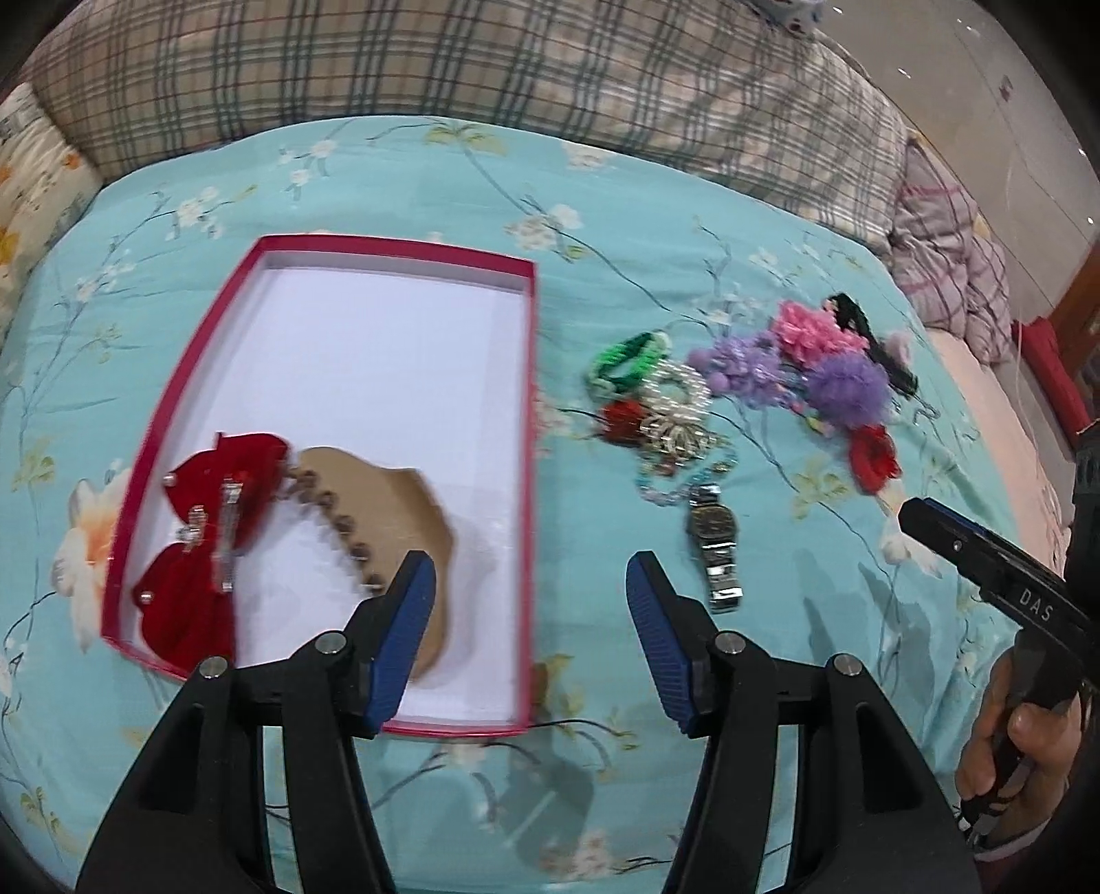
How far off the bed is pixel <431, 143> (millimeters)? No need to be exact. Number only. 46
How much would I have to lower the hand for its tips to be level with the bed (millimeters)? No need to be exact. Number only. 76
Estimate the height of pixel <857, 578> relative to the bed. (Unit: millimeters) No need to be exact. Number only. 32
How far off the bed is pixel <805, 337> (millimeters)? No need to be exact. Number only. 55
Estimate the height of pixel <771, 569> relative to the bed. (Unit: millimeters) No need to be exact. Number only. 17
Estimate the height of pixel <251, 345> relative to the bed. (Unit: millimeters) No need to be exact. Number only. 0
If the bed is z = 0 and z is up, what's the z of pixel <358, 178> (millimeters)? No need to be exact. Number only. 29
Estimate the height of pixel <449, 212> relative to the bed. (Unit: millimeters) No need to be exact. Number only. 16
